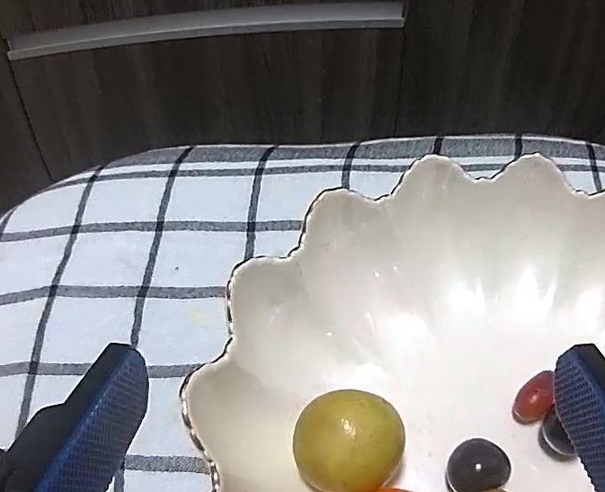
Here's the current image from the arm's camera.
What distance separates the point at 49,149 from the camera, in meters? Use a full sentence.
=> In this image, the depth of the point at 49,149 is roughly 0.833 m.
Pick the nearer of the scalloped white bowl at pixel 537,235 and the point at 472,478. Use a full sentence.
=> Checking the scalloped white bowl at pixel 537,235 against the point at 472,478, the one with less depth is the point at 472,478.
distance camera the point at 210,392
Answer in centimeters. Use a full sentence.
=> Measured from the camera, the point at 210,392 is 21.6 cm away.
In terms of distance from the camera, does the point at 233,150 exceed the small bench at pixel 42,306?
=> yep
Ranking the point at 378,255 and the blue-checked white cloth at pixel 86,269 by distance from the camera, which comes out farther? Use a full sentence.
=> Between the point at 378,255 and the blue-checked white cloth at pixel 86,269, the one lying at greater depth is the blue-checked white cloth at pixel 86,269.
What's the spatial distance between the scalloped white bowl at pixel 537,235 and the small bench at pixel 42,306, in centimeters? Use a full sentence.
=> distance from the scalloped white bowl at pixel 537,235 to the small bench at pixel 42,306 is roughly 29.6 cm
